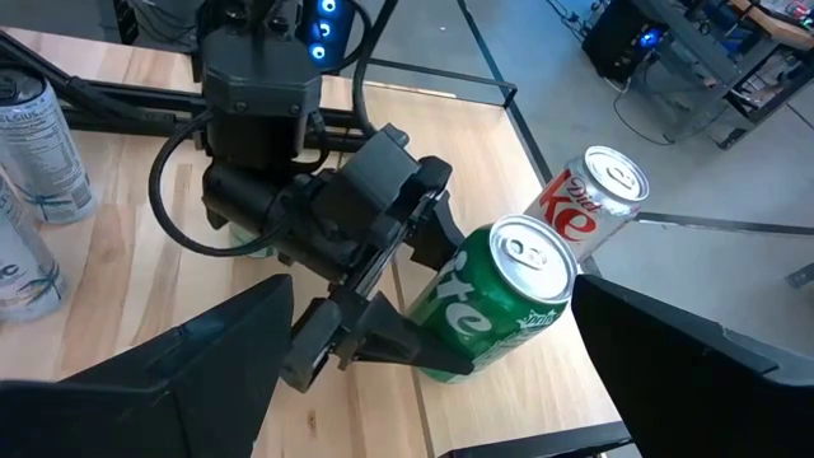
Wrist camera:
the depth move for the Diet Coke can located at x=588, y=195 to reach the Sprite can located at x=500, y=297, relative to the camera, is closer
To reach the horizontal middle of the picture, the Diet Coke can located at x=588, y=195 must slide left.
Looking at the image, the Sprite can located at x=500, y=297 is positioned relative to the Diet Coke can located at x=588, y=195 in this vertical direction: down.
